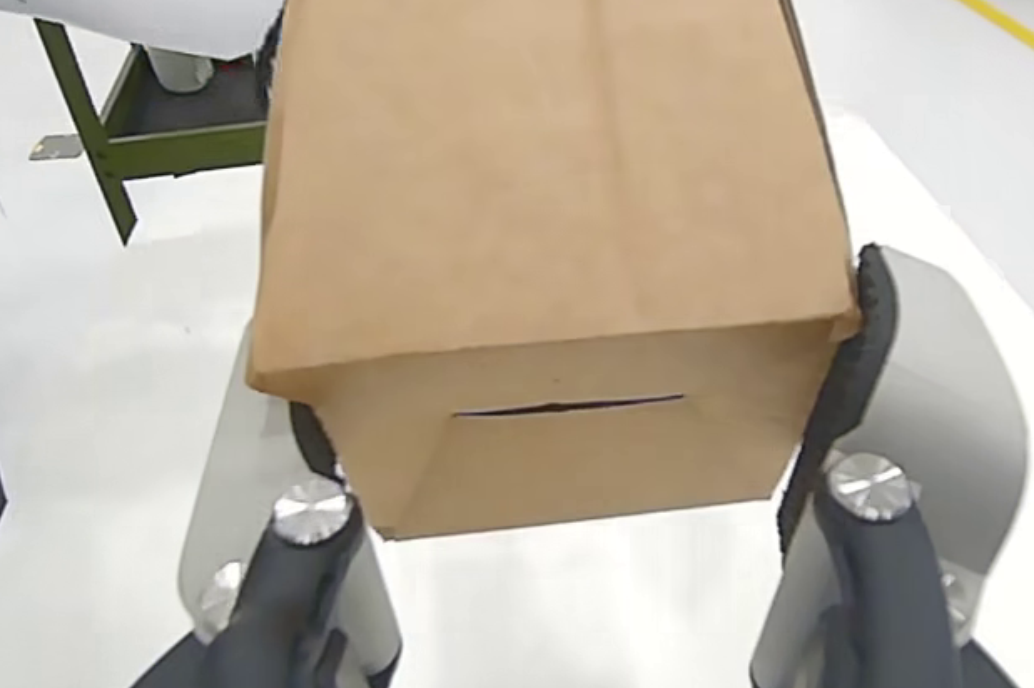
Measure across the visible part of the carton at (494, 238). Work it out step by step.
Physical span ~ 7.1 cm
Edge pixels: (260, 266), (840, 197)
Span in pixels = sqrt((840 - 260)**2 + (266 - 197)**2) = 584 px
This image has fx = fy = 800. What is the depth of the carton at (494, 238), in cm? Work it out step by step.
Distance from the camera = focal length * physical span / span in pixels = 800 * 7.1 / 584 = 9.7 cm
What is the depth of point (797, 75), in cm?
10.4
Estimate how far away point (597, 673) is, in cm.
33.4
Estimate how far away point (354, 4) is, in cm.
10.7
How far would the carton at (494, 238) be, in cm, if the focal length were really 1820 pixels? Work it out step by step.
Distance from the camera = focal length * physical span / span in pixels = 1820 * 7.1 / 584 = 22.1 cm
